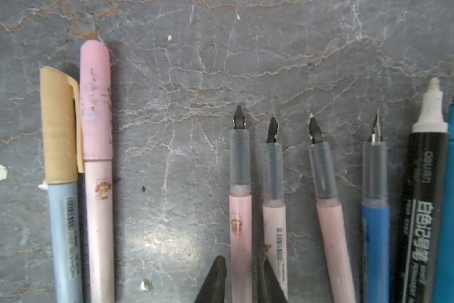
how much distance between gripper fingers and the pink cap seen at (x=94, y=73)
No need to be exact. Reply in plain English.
Measured at the fingertips, my distance to the pink cap seen at (x=94, y=73) is 0.12 m.
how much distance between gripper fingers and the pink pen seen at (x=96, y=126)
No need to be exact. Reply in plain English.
Measured at the fingertips, my distance to the pink pen seen at (x=96, y=126) is 0.10 m.
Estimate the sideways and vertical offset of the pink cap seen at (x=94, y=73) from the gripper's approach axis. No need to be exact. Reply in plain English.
The in-plane displacement from the gripper axis to the pink cap seen at (x=94, y=73) amounts to 0.07 m left and 0.08 m up.
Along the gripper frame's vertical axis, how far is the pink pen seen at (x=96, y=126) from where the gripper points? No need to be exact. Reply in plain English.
The up/down offset of the pink pen seen at (x=96, y=126) from the tool axis, in gripper coordinates, is 0.06 m up.
